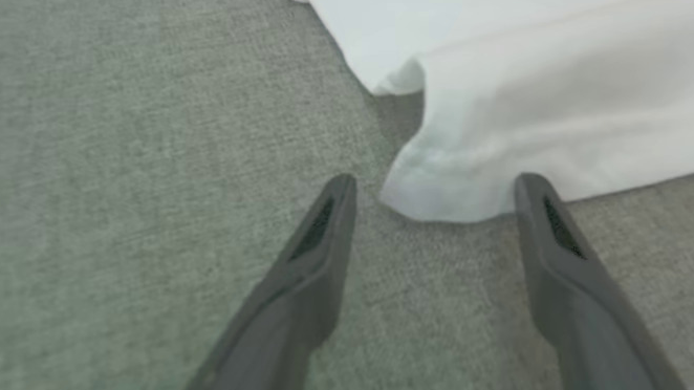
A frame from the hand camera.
The range from the camera to the point at [514, 4] is 13.0 cm.
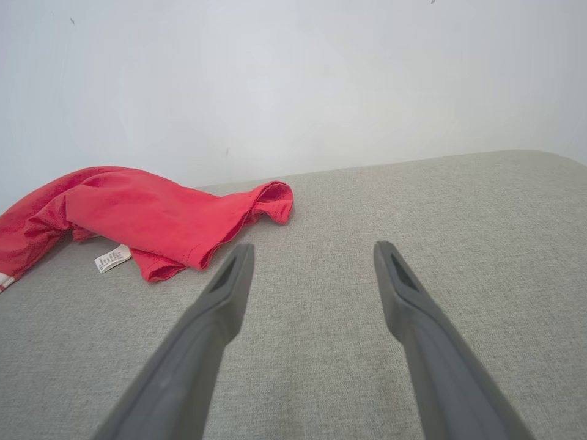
The range from the camera to the point at [65, 259] is 30.1 cm.
